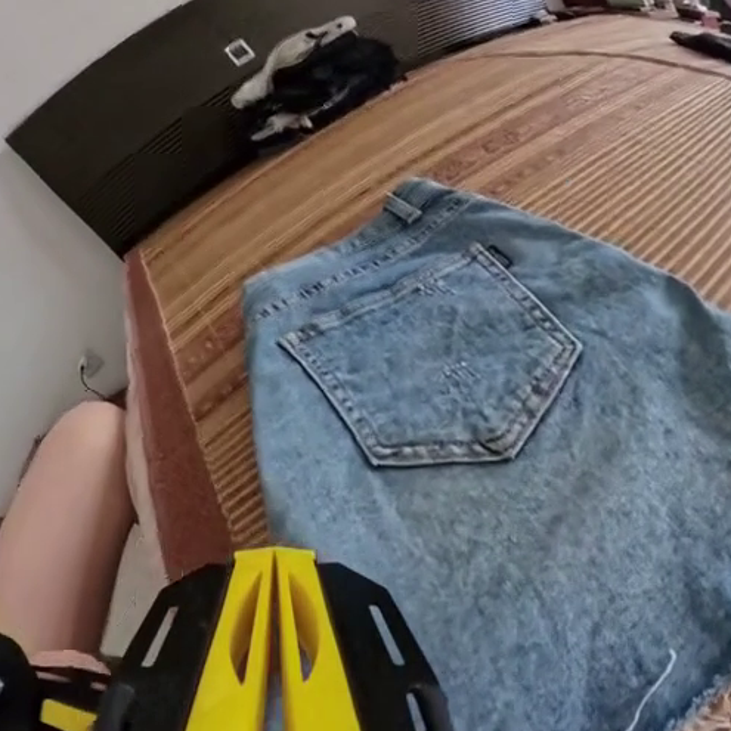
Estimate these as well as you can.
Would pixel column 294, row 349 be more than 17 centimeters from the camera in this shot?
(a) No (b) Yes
(b) Yes
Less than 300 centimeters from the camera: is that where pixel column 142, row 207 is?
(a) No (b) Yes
(b) Yes
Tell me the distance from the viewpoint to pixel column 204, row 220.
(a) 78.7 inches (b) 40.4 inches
(b) 40.4 inches
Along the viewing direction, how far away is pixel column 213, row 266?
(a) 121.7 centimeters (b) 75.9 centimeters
(b) 75.9 centimeters
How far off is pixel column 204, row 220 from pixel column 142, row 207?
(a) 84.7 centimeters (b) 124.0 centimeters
(a) 84.7 centimeters
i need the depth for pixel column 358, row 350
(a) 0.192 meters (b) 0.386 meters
(b) 0.386 meters
